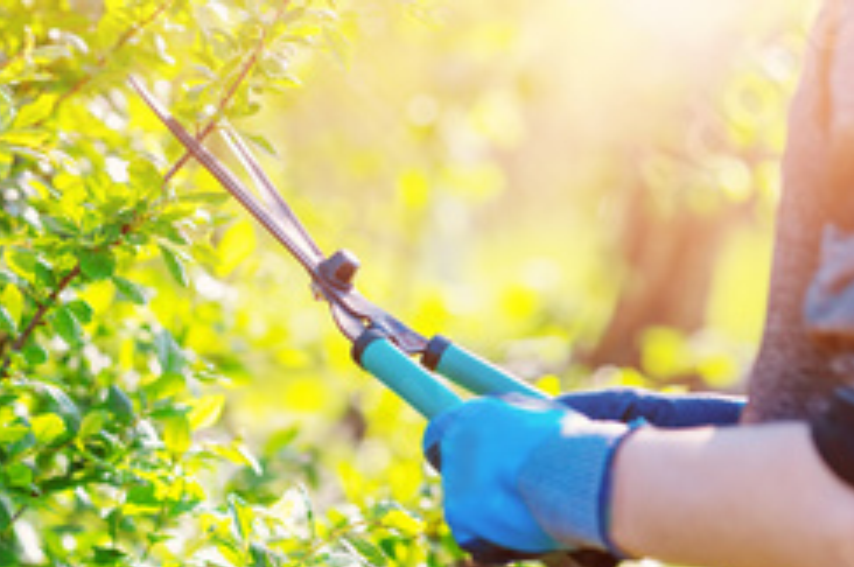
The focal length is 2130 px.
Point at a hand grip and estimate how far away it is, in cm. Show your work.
Location: (474, 372)
Endpoints: (428, 351), (544, 397)
Size in pixels = sqrt((544 - 428)^2 + (397 - 351)^2) = 125 px
Physical size: about 10.5 cm
Distance = focal length * physical size / size in pixels = 2130 * 10.5 / 125 = 178.9 cm
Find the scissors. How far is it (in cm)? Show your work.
Location: (344, 299)
Endpoints: (131, 82), (544, 397)
Size in pixels = sqrt((544 - 131)^2 + (397 - 82)^2) = 519 px
Physical size: about 44.1 cm
Distance = focal length * physical size / size in pixels = 2130 * 44.1 / 519 = 181.0 cm
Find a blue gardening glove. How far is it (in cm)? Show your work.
Location: (526, 477)
Endpoints: (425, 435), (607, 516)
Size in pixels = sqrt((607 - 425)^2 + (516 - 435)^2) = 199 px
Physical size: about 14.0 cm
Distance = focal length * physical size / size in pixels = 2130 * 14.0 / 199 = 149.8 cm
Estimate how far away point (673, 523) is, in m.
1.413
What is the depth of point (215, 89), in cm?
194.6
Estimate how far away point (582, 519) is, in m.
1.438
